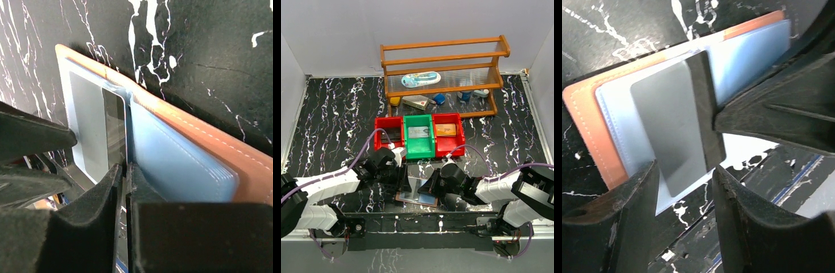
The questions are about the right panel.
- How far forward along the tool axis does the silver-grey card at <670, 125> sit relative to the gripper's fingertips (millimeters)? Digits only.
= 24
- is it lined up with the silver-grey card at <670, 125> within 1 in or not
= Yep.
